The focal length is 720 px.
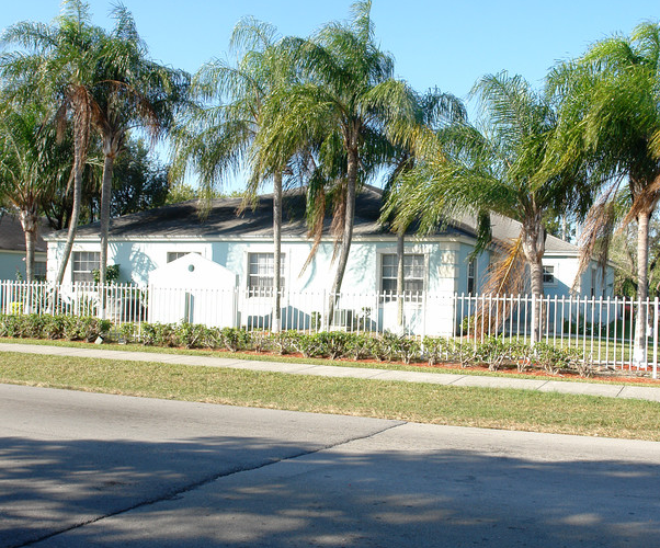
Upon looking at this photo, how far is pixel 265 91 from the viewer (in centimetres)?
1884

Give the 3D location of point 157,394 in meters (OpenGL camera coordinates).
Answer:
(-2.65, -1.84, -11.03)

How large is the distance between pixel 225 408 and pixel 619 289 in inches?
1537

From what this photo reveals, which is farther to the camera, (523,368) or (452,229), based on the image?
(452,229)

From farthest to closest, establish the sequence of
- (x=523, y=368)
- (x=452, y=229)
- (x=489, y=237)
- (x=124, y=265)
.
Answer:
(x=124, y=265) > (x=452, y=229) > (x=489, y=237) > (x=523, y=368)

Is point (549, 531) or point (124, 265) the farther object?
point (124, 265)

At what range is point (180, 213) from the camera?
2783 cm

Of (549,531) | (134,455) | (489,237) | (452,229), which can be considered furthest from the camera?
(452,229)

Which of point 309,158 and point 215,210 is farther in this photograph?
point 215,210

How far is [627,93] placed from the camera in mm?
13139

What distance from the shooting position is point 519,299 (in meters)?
14.8

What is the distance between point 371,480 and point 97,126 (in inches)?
698

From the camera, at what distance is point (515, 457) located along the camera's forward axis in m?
7.33

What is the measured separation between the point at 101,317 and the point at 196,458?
1356 centimetres

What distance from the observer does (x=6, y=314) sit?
19716 millimetres

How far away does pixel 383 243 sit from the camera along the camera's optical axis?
21.8m

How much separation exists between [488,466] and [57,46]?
1858cm

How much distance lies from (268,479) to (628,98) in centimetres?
1042

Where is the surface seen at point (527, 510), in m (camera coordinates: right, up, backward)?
(1.51, -1.81, -5.54)

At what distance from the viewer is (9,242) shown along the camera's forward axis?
35824 millimetres

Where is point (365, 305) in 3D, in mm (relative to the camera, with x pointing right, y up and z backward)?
(1085, -951, -21931)

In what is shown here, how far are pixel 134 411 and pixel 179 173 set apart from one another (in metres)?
11.1

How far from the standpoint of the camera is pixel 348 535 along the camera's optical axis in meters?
4.88
